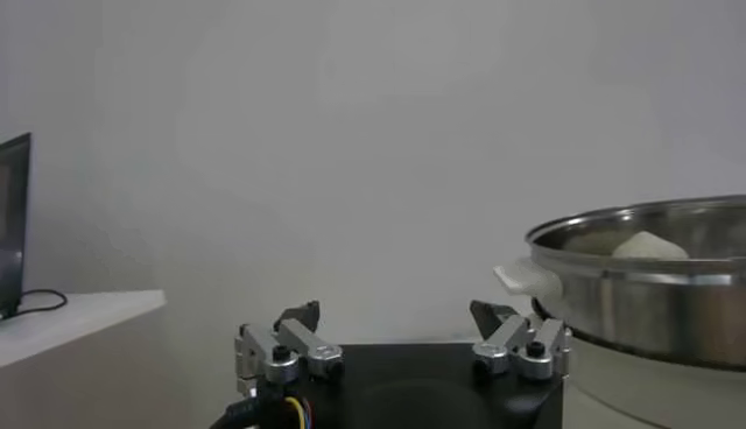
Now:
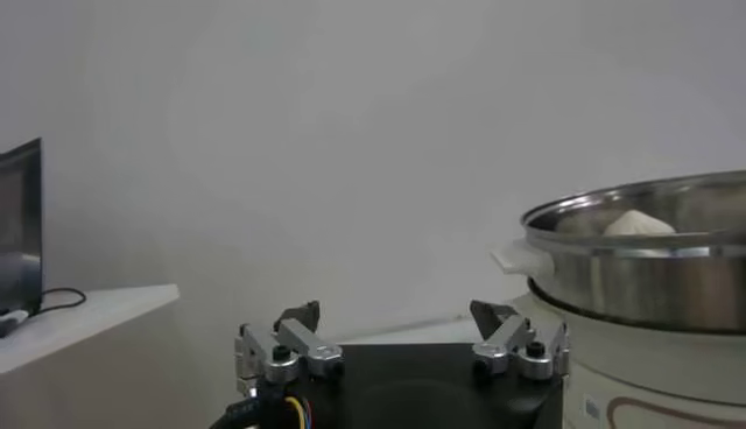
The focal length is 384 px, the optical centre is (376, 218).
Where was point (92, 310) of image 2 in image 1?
[74, 313]
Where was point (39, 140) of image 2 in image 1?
[28, 135]
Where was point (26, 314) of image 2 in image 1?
[1, 315]
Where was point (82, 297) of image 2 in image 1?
[63, 300]
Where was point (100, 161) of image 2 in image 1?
[94, 159]
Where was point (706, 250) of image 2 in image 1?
[728, 278]
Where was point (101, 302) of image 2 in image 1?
[84, 306]
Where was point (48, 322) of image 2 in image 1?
[27, 324]
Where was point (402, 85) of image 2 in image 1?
[406, 93]
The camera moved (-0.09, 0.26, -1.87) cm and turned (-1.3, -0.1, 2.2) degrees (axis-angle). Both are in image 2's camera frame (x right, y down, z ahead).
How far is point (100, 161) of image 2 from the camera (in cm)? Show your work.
In image 1: (94, 159)
Lens distortion: small
With the camera's turn undone = (94, 159) rotated by (1.3, 0.1, -2.2) degrees = (92, 161)
Disparity in x = 92 - 100 = -8 px, too small to triangulate
Depth ≈ 69.9 cm
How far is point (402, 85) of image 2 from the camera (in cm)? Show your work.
In image 1: (406, 93)
Lens distortion: small
With the camera's turn undone = (406, 93) rotated by (1.3, 0.1, -2.2) degrees = (402, 82)
Disparity in y = 82 - 85 = -3 px, too small to triangulate
Depth ≈ 66.6 cm
